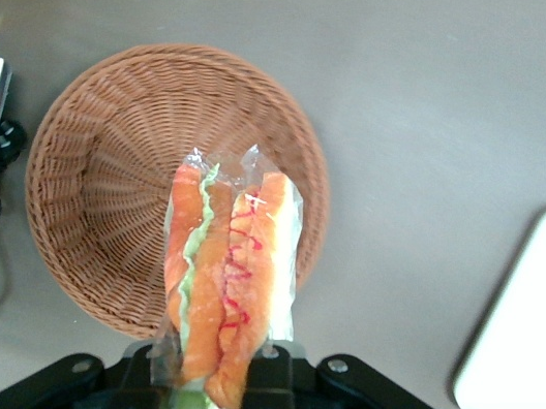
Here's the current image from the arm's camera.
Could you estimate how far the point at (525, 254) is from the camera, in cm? Roughly 45.3 cm
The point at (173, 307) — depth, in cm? Roughly 12.6 cm
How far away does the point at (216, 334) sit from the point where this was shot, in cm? Roughly 11.8 cm
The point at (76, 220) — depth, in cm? Roughly 41.4 cm
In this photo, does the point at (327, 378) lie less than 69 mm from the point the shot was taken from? No
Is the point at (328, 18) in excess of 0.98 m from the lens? No
